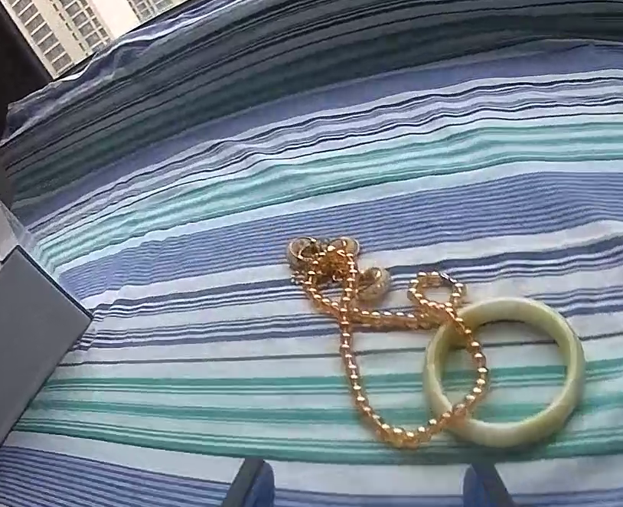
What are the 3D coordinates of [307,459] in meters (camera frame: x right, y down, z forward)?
(-0.004, 0.102, 0.219)

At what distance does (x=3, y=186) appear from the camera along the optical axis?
0.784m

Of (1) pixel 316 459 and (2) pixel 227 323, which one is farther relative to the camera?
(2) pixel 227 323

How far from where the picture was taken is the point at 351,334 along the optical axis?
0.856 ft

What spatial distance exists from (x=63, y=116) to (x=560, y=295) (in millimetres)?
695

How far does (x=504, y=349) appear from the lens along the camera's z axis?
8.48 inches

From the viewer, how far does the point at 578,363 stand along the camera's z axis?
183 millimetres

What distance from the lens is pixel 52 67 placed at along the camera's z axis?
76.3 cm

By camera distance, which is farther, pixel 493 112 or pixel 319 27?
pixel 319 27

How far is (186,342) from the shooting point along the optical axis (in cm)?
31.4

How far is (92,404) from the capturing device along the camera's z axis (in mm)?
315

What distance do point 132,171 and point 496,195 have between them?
45.2cm

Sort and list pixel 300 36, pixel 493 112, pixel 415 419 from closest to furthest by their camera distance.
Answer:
pixel 415 419
pixel 493 112
pixel 300 36

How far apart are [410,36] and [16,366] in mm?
492

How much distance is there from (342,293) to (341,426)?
7.9cm

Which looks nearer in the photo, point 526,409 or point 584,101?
point 526,409

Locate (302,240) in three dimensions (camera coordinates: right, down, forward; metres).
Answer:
(-0.006, -0.009, 0.324)

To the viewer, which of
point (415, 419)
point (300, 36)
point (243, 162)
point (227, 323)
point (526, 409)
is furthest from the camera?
point (300, 36)

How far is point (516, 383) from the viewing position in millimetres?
201

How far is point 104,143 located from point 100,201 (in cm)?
12.5

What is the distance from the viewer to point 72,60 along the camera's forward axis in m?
0.750

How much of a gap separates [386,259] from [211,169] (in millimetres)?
255

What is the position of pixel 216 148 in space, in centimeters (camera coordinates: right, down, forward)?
(-10.4, -11.5, 49.6)
